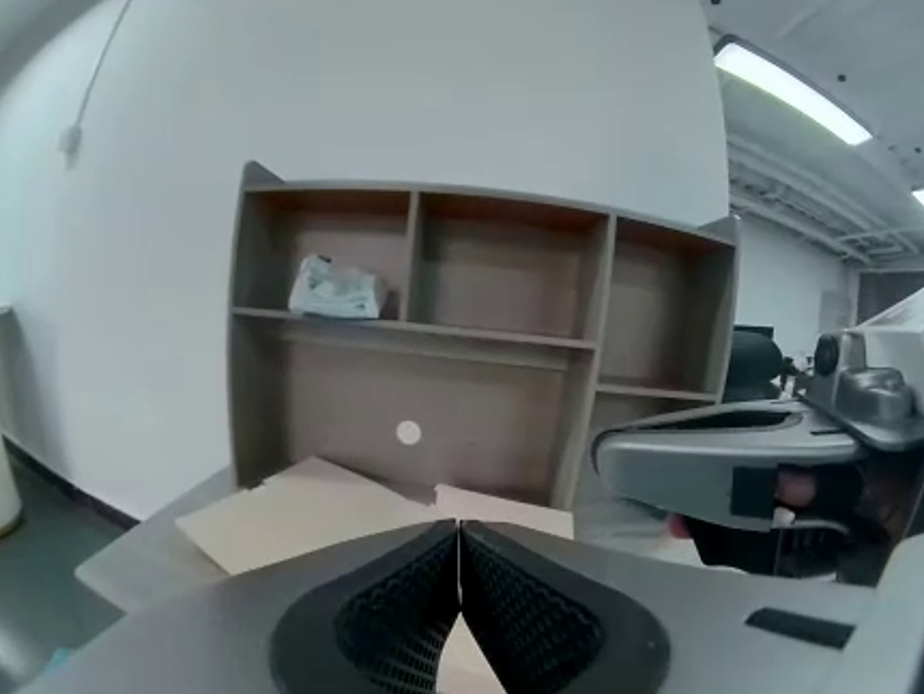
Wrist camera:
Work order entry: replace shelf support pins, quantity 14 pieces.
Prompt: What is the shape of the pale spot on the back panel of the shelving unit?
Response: The pale spot is round.

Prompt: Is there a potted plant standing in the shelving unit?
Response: No, there is not.

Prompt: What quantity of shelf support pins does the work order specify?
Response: 14 pieces.

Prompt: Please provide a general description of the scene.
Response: A grey shelving unit with several mostly empty compartments stands against a white wall, with a crumpled white package in its upper left compartment. Flat, cream-coloured sheets lie on the surface below. Dark gripper fingers appear at the bottom, another grey mechanical device is on the right, and a ceiling light is visible at the upper right.

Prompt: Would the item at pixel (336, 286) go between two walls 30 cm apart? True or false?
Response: True

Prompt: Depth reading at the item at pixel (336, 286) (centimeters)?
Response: Approx. 48.6 cm

